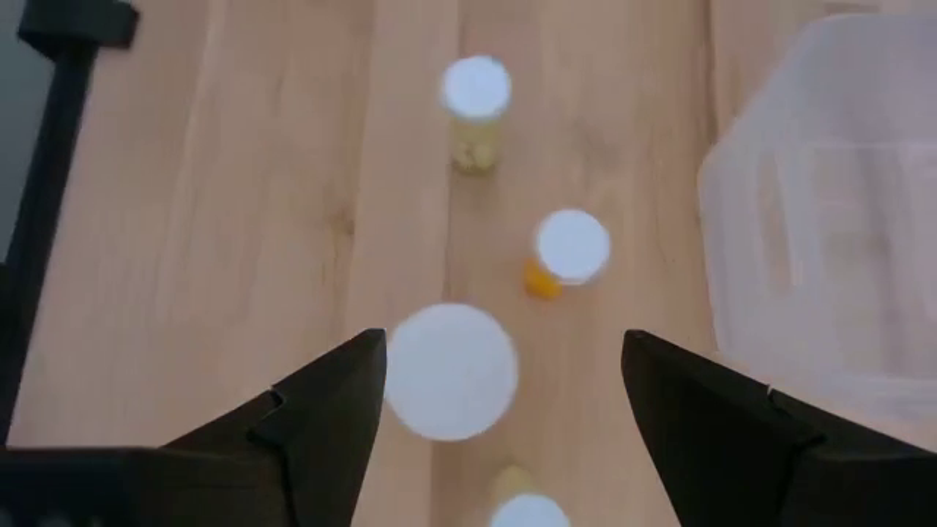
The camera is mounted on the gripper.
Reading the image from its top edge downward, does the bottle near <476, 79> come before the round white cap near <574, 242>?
yes
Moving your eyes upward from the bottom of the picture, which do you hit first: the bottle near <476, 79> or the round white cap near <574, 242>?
the round white cap
